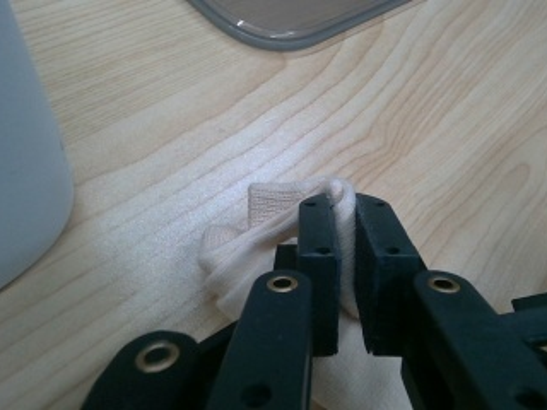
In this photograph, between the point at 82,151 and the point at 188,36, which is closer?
the point at 82,151

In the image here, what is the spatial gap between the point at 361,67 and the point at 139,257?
0.15 meters

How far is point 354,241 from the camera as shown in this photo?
92 mm

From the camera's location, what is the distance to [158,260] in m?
0.12

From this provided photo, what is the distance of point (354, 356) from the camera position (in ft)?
0.32

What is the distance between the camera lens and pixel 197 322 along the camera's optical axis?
112mm

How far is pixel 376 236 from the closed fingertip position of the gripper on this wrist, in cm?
3.3

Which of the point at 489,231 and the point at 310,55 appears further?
the point at 310,55

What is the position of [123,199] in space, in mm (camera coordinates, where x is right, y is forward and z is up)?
(-51, 131, 2)

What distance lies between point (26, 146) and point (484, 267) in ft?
0.51

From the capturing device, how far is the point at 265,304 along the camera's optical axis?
2.56 inches

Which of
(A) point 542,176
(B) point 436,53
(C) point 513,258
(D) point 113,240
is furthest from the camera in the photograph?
(B) point 436,53

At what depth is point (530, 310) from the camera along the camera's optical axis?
83mm

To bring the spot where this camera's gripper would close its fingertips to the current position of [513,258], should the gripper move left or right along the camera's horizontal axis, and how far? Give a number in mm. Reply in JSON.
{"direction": "right", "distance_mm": 83}

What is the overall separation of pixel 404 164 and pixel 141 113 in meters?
0.11

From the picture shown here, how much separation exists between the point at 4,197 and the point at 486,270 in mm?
158

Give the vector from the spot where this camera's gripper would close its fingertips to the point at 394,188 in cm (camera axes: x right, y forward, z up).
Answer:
(3.3, 4.3, 1.5)

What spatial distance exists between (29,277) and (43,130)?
4.9 centimetres

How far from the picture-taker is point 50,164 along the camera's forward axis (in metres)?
0.10

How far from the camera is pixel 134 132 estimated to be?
5.74 inches

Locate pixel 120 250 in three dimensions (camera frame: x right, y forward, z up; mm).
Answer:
(-48, 122, -14)

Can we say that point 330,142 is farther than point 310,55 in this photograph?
No

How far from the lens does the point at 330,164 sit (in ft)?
0.51

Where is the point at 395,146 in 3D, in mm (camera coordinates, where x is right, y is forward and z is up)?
(57, 169, 27)

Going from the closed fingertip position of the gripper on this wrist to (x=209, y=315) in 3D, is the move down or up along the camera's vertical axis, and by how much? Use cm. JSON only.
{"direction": "down", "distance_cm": 2.6}

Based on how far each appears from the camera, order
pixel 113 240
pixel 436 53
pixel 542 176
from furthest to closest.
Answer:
pixel 436 53 → pixel 542 176 → pixel 113 240

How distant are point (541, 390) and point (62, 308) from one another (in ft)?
0.38
